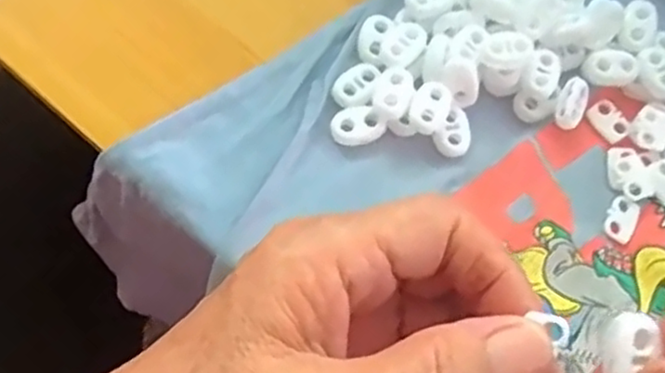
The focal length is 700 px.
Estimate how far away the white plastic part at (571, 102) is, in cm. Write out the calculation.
Opposite edges: (580, 77), (563, 129)
Actual span ≈ 2.3 cm
Span in the image = sqrt((580 - 563)^2 + (129 - 77)^2) = 55 px
Depth = focal length * actual span / span in the image = 700 * 2.3 / 55 = 29.3 cm
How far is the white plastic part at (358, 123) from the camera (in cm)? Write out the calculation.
Opposite edges: (329, 125), (386, 125)
Actual span ≈ 2.3 cm
Span in the image = 386 - 329 = 57 px
Depth = focal length * actual span / span in the image = 700 * 2.3 / 57 = 28.2 cm
